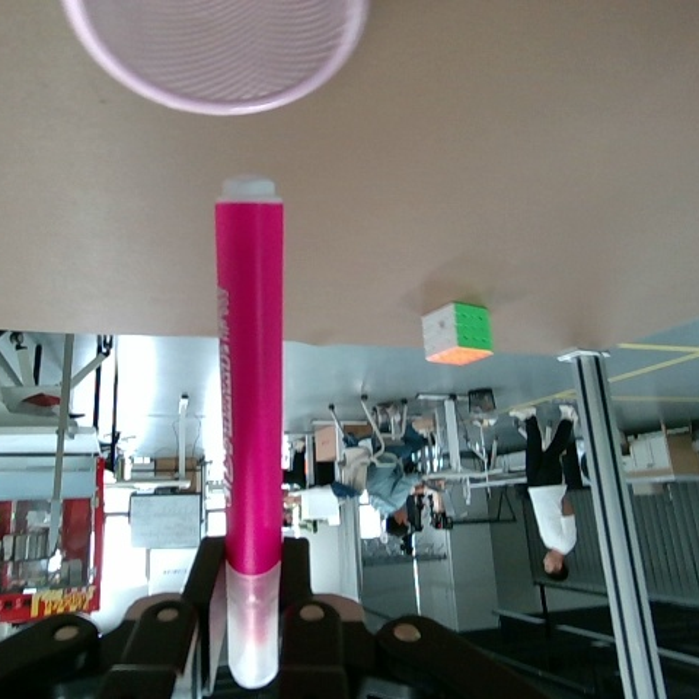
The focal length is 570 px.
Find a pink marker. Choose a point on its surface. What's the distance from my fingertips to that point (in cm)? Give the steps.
Where the fingertips would meet: at (253, 569), depth: about 16.4 cm
Pink marker: at (249, 210), depth: about 11.0 cm
Forward = object depth - fingertip depth = 11.0 - 16.4 = -5.4 cm
Right of the fingertips: about 0.3 cm
Down from the fingertips: about -9.1 cm
Straight-line distance = sqrt(forward^2 + right^2 + down^2) = sqrt((-5.4)^2 + 0.3^2 + (-9.1)^2) = 10.6 cm
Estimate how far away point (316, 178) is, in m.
0.42
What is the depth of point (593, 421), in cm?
91.4
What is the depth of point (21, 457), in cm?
199.8
